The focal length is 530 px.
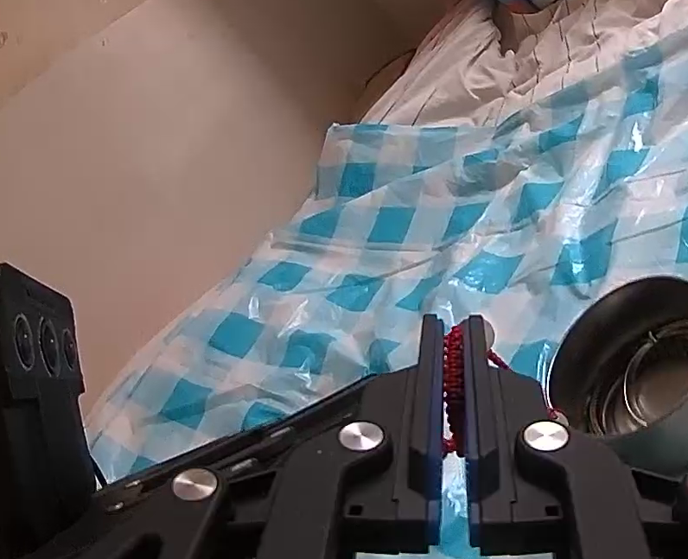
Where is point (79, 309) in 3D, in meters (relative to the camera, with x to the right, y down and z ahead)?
(-0.471, 0.066, 0.857)

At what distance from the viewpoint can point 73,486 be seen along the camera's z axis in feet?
0.482

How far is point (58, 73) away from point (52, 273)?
0.386 meters

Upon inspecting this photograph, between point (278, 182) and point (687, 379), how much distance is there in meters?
0.936

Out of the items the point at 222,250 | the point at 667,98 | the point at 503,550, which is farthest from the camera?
the point at 222,250

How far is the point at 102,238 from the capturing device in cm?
89.6

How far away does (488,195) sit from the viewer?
60.7 centimetres

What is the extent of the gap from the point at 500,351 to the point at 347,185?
0.467m

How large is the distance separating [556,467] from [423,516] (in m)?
0.021

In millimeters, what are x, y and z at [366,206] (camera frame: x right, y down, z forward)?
(31, -99, 728)

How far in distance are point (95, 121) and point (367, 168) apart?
557mm

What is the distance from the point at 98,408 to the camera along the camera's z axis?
61.0 centimetres

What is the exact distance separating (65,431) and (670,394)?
0.274m

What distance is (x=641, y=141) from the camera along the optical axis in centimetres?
42.3

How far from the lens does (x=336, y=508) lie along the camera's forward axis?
0.070 meters

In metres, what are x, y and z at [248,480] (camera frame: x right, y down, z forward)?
(-0.016, 0.033, 0.082)

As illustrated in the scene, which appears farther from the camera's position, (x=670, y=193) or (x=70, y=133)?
(x=70, y=133)

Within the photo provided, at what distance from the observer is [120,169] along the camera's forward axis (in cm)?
92.9

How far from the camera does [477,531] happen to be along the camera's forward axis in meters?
0.069

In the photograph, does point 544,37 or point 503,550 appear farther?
point 544,37

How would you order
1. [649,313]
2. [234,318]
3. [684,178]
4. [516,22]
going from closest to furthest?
1. [649,313]
2. [684,178]
3. [234,318]
4. [516,22]

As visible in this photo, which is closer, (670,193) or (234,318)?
(670,193)

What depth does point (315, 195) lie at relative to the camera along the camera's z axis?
0.841 metres
